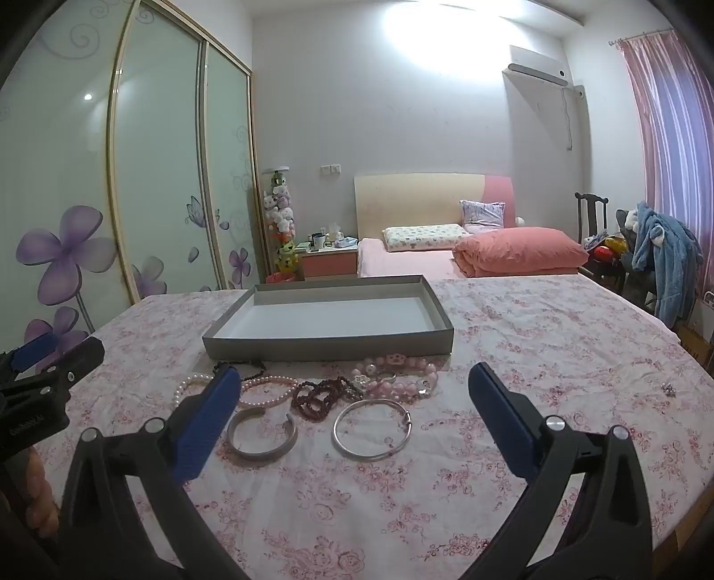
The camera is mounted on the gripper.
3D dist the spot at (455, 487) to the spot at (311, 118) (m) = 2.57
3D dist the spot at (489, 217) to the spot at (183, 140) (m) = 2.36
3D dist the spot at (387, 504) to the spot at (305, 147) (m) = 2.49
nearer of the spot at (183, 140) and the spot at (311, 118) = spot at (183, 140)
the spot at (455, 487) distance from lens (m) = 0.15
